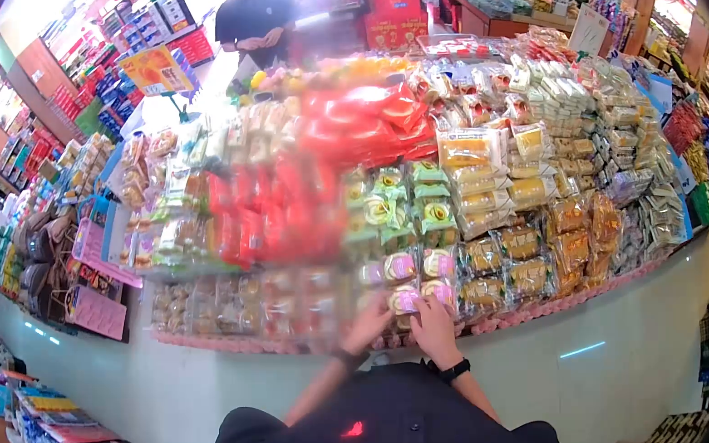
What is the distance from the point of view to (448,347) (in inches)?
18.96

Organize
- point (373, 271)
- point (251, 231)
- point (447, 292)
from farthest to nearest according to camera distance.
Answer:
point (373, 271) > point (251, 231) > point (447, 292)

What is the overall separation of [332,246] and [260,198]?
23.5cm

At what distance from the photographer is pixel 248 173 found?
74.8 centimetres

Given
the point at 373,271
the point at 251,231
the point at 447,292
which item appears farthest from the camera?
the point at 373,271

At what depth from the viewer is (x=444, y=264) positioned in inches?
26.23

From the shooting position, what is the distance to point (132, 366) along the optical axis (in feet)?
5.413

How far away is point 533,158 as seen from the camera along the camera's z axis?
632 mm

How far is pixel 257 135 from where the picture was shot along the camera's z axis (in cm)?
76.8

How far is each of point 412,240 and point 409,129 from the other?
29.9 centimetres

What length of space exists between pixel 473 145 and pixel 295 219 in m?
0.495

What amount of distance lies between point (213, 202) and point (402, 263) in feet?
1.789

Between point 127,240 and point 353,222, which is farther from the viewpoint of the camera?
point 127,240

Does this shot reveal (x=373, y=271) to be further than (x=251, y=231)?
Yes

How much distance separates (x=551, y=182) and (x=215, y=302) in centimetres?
114.3

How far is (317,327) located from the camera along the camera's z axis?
77.5cm

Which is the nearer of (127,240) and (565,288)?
(565,288)

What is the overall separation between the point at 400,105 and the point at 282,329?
0.740 metres

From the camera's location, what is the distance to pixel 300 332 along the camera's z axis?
2.560ft

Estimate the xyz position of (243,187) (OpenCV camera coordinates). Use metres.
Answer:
(-0.306, -0.094, 0.729)

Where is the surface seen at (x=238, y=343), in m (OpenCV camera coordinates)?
(-0.366, 0.390, 0.772)

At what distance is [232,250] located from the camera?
69.7 cm

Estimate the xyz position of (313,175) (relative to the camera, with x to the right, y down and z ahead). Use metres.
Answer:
(-0.108, -0.121, 0.722)
